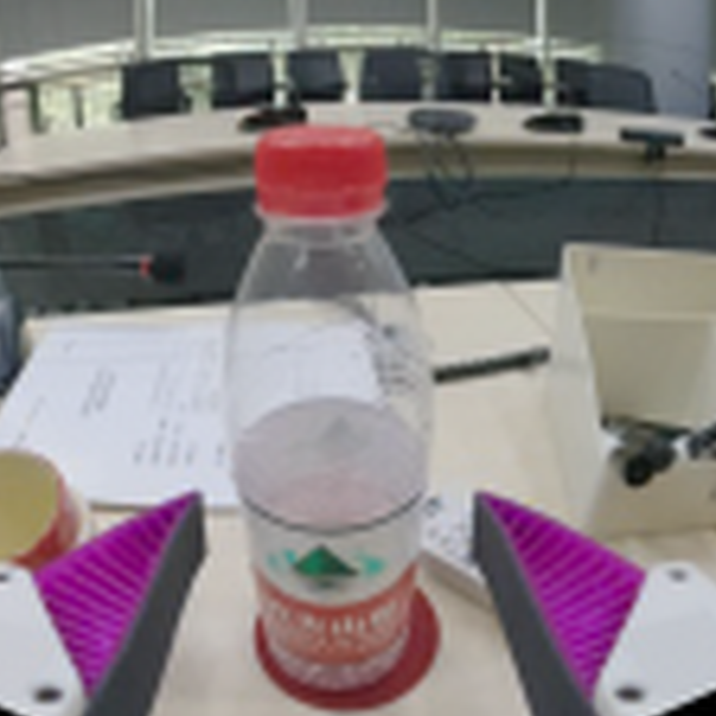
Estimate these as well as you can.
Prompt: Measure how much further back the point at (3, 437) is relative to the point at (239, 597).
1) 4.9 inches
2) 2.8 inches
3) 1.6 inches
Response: 2

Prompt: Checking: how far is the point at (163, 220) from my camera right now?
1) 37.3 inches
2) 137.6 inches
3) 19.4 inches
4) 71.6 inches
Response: 4

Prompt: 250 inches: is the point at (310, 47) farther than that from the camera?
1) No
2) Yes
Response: 1

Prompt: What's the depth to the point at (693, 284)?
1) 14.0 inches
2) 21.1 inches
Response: 1

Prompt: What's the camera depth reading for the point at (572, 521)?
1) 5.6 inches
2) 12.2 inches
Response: 2

